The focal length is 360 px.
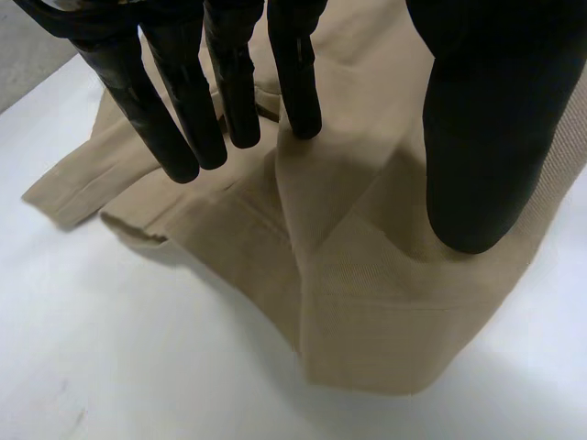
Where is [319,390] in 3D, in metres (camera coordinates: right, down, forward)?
(0.012, 0.083, 0.177)

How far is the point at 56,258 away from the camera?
0.852 ft

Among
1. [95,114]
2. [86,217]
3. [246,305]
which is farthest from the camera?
[95,114]

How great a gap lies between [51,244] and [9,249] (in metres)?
0.049

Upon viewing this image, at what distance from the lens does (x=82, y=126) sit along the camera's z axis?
15.40 inches

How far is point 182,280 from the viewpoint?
22.6 centimetres

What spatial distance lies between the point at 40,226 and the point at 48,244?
0.029m

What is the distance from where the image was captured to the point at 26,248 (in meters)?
0.281

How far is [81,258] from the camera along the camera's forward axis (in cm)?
25.2

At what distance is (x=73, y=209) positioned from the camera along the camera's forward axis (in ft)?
0.913

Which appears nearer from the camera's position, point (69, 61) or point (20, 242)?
point (20, 242)

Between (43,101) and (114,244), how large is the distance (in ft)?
1.294

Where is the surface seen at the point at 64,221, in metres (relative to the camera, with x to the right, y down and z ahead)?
(-0.177, -0.001, 0.276)

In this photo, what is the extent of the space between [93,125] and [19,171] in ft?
0.299

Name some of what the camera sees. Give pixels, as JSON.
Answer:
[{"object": "tan cloth", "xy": [367, 293]}]

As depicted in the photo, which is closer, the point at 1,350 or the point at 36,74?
the point at 1,350

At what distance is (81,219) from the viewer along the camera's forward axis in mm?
273

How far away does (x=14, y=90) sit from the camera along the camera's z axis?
570 mm
